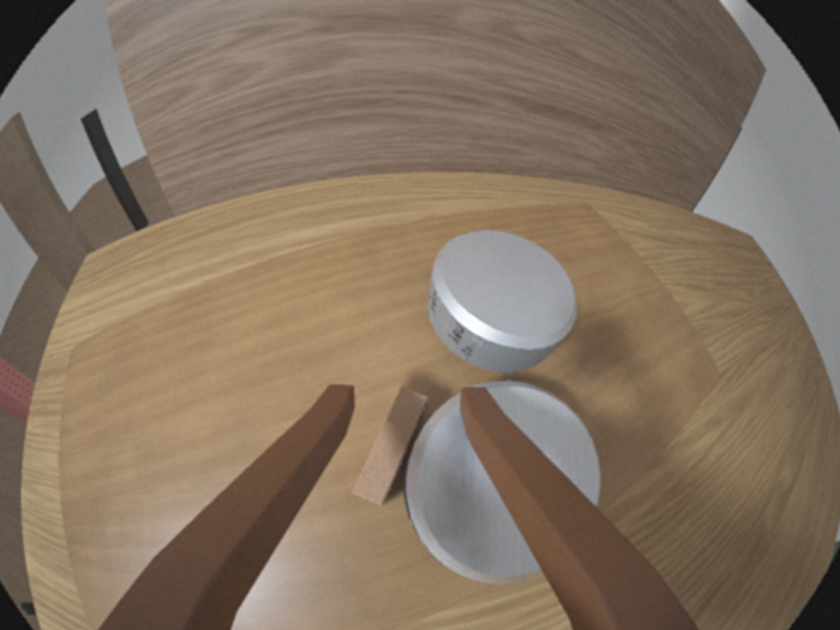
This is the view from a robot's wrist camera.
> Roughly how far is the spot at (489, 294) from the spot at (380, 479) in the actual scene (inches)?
3.9 in
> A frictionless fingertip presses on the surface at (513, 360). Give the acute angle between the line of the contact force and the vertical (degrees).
90 deg
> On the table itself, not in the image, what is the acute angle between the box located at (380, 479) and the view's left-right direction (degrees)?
69 deg
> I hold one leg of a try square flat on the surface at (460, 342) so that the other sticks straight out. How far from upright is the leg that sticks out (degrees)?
90 deg
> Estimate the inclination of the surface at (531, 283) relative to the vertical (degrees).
90 deg
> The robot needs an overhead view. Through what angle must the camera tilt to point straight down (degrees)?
36 deg
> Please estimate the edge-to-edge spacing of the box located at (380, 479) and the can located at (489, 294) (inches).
1.4 in
